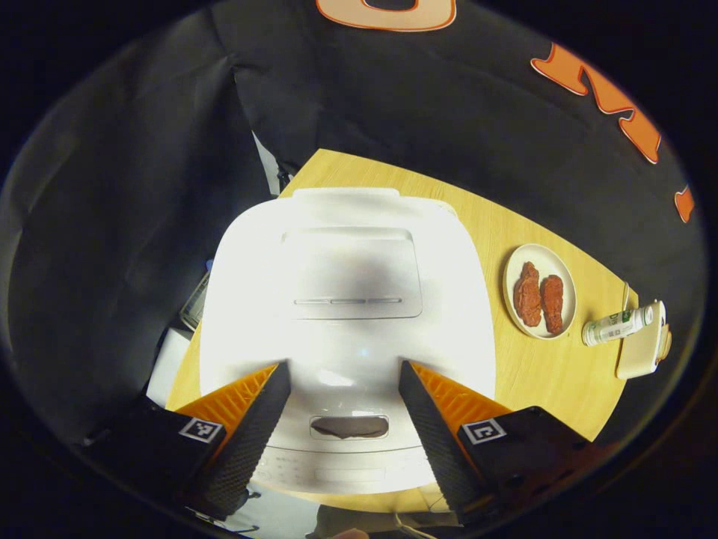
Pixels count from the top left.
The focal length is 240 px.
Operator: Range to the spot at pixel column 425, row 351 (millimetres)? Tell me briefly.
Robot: Its depth is about 165 mm.
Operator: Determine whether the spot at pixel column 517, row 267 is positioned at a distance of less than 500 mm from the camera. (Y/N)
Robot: Y.
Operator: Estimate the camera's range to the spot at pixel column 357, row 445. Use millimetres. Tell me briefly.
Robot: 133 mm or so.
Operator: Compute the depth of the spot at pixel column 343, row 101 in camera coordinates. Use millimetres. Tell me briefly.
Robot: Its depth is about 469 mm.
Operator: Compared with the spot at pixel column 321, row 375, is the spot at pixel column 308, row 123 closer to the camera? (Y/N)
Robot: N.
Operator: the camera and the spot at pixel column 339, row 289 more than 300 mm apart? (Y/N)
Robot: N.
